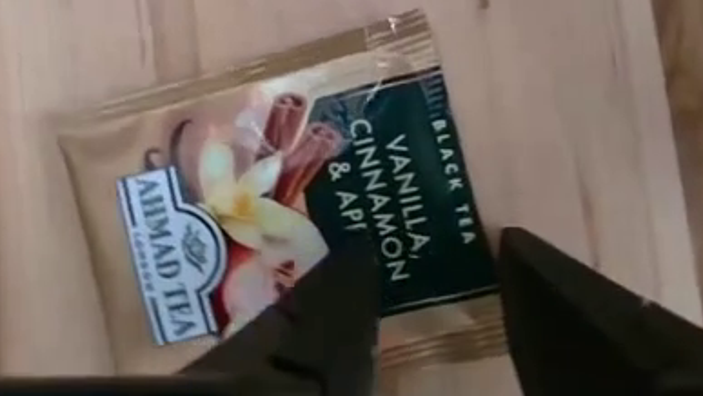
[request] How far away from the viewer does the tea sachet at (x=291, y=222) sit?
(A) 5.8 in
(B) 3.6 in
[reply] B
[request] Straight-line distance, the surface at (x=171, y=291) to the tea sachet at (x=291, y=222) in inches?
[reply] 0.8 in.
[request] Does the surface at (x=171, y=291) sit beyond the 7.5 in mark from the camera?
(A) Yes
(B) No
[reply] B
[request] What distance is the surface at (x=427, y=20) from the camera at?
(A) 3.4 in
(B) 6.3 in
(C) 1.8 in
[reply] A
[request] How far back from the lens is the surface at (x=694, y=238)?
(A) 6.0 in
(B) 3.3 in
(C) 11.1 in
[reply] B
[request] The surface at (x=694, y=160) is how far from the camera?
(A) 3.2 in
(B) 1.7 in
[reply] A
